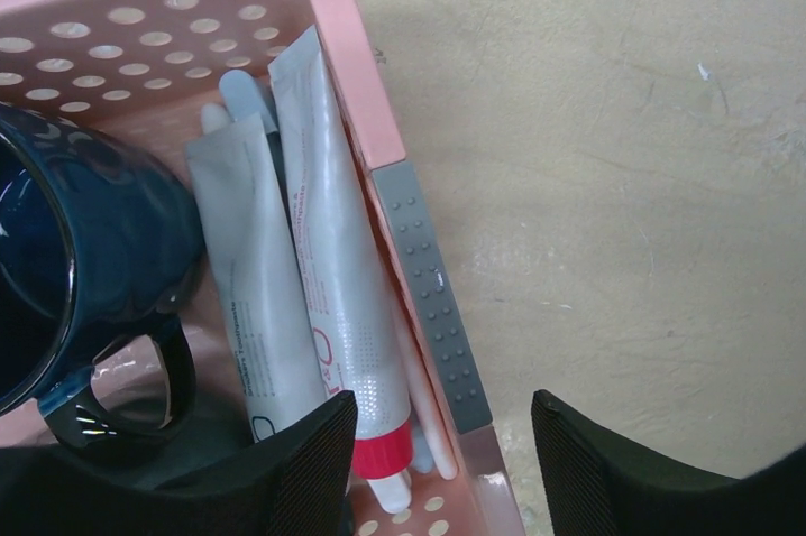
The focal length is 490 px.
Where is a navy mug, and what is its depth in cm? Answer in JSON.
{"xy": [88, 246], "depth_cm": 12.1}
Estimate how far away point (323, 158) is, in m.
0.158
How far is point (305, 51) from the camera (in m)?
0.154
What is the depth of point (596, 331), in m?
0.231
